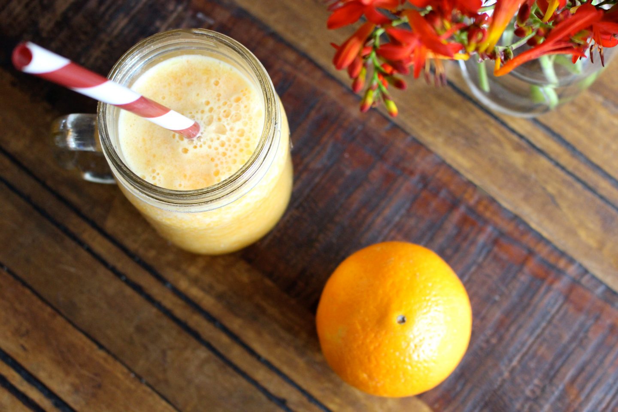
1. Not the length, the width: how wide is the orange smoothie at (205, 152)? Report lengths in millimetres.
79 millimetres.
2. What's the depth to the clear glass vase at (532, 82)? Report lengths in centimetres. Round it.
41 centimetres.
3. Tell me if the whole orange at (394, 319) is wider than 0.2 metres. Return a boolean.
False
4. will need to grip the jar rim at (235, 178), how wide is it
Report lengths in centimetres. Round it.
7 centimetres.
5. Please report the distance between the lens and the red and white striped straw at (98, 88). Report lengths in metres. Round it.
0.29 metres.
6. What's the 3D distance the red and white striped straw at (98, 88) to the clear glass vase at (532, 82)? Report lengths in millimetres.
217 millimetres.
